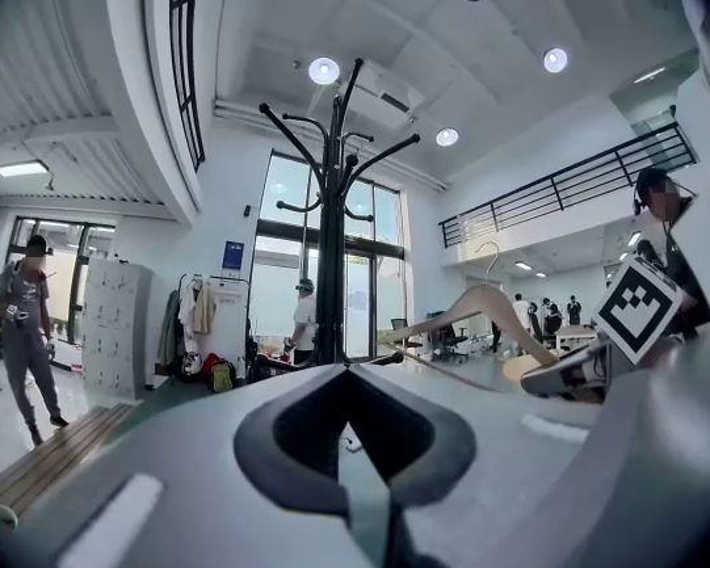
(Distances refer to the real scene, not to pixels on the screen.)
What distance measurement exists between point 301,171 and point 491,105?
176.53 inches

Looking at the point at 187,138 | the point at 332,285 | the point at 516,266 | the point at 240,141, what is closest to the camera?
the point at 332,285

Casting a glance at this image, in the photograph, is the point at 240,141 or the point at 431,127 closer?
the point at 240,141

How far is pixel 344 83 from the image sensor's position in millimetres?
2536

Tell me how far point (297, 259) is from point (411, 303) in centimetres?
265.2

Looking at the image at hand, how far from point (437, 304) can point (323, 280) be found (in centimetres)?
477.8

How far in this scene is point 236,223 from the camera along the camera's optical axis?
2797 mm

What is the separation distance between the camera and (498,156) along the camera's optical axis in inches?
141.69

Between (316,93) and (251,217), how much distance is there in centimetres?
257.8

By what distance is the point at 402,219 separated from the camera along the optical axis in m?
4.78

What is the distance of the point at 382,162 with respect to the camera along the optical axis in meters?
4.08

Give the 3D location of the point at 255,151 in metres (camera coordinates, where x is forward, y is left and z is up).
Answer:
(3.035, 1.905, 2.529)

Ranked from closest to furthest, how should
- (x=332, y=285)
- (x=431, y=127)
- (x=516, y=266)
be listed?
(x=332, y=285)
(x=431, y=127)
(x=516, y=266)

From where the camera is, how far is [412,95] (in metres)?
2.73

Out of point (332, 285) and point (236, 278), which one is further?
point (236, 278)

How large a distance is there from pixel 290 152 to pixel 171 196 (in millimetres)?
2684

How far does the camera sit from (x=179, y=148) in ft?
4.25

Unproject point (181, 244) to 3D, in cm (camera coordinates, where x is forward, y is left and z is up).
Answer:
(230.9, 257.7, 53.9)

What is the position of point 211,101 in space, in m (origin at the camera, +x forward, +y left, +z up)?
(2.109, 2.484, 3.153)

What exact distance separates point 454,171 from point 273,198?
487.8cm

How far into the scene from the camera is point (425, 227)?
4827mm

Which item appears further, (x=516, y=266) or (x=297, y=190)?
(x=516, y=266)

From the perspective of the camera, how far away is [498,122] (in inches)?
123.31
